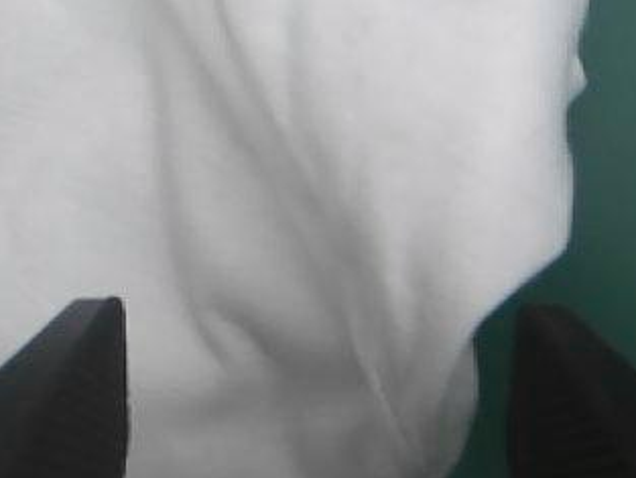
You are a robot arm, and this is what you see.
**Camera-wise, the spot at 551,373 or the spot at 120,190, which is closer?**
The spot at 551,373

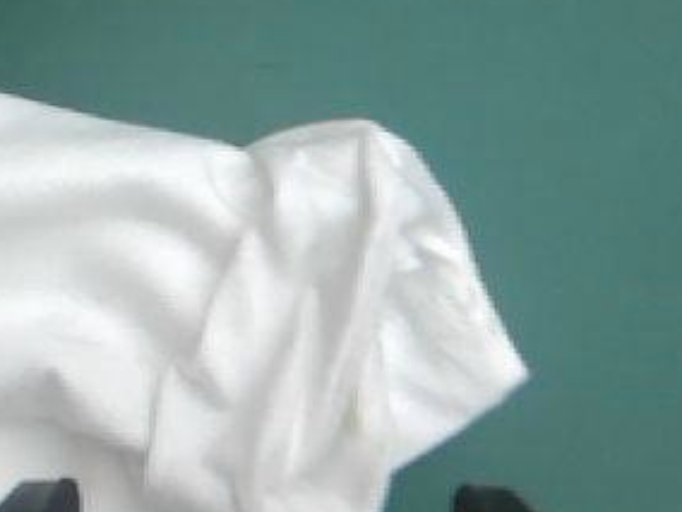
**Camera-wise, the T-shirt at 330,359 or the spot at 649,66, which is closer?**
The T-shirt at 330,359

